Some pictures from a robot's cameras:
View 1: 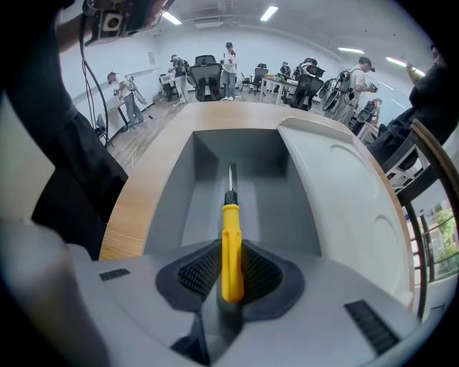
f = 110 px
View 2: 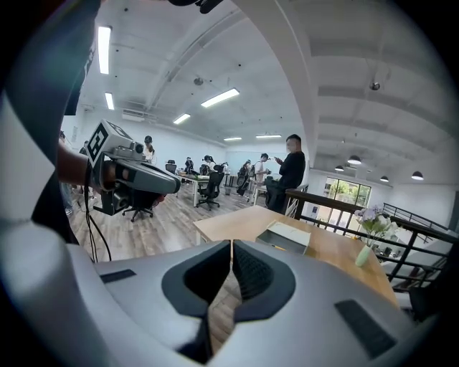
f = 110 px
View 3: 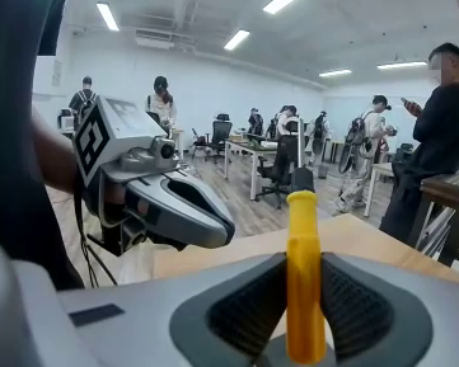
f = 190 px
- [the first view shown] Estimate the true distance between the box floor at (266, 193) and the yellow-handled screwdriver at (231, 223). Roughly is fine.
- 64 mm
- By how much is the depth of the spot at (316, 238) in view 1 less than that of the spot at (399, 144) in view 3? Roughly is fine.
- 3421 mm
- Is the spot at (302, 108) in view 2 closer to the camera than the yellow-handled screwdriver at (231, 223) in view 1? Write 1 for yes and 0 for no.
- 0
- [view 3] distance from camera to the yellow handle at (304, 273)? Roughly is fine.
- 99 mm
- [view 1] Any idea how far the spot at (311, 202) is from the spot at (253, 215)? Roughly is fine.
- 71 mm
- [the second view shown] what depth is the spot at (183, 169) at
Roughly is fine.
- 5378 mm
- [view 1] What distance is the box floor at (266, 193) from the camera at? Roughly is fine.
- 143 mm
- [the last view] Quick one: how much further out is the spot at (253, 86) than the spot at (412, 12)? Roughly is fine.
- 3766 mm
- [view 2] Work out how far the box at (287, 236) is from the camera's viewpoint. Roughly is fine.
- 515 mm
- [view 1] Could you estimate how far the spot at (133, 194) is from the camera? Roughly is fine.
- 149 mm
